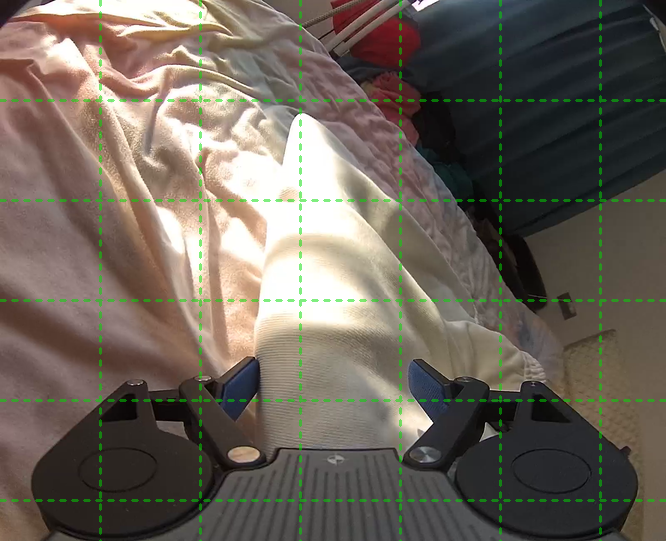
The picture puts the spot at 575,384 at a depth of 44.5 in.
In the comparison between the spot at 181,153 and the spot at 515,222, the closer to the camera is the spot at 181,153.
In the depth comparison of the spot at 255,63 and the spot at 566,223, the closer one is the spot at 255,63.
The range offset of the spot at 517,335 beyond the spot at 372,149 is 16.1 in.
